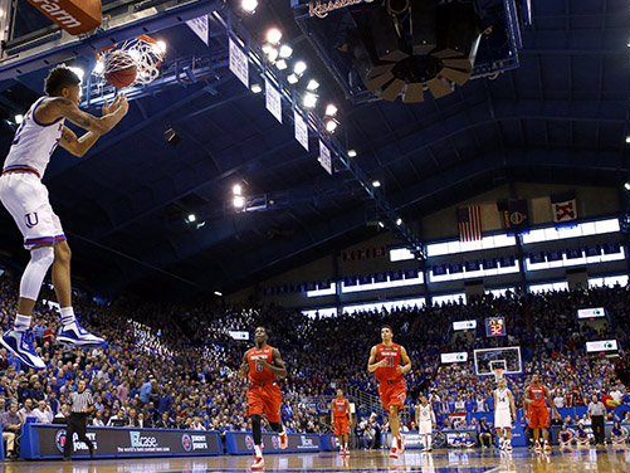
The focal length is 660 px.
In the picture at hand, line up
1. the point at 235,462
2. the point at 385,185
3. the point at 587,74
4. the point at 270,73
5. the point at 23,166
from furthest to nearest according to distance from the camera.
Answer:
the point at 385,185 → the point at 587,74 → the point at 270,73 → the point at 235,462 → the point at 23,166

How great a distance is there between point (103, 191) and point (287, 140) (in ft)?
29.1

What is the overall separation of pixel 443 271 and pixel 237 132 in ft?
73.5

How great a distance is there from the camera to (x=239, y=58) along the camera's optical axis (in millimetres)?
18918

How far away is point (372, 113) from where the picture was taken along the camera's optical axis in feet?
101

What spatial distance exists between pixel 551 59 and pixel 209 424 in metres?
20.2

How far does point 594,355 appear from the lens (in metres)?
35.8

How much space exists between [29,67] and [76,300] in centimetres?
2711

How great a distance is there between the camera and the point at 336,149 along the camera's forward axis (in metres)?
28.0

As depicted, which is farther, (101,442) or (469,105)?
(469,105)

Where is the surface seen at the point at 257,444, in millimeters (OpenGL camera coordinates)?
(-798, -2865, -9089)

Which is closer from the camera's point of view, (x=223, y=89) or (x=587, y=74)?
(x=223, y=89)

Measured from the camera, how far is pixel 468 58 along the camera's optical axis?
14.7 meters

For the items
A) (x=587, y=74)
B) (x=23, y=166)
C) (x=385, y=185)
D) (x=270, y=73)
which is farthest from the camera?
(x=385, y=185)

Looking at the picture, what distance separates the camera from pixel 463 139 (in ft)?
122

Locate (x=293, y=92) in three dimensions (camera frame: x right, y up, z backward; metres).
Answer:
(-0.77, 5.11, -23.50)

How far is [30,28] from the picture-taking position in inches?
302

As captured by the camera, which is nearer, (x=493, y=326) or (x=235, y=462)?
(x=235, y=462)

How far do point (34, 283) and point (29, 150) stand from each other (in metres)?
1.05

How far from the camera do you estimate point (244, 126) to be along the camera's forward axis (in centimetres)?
2778

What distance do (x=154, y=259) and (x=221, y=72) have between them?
1796 centimetres

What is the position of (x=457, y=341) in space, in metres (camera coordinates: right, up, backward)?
(8.49, -6.29, -40.25)

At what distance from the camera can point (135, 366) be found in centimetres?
2637
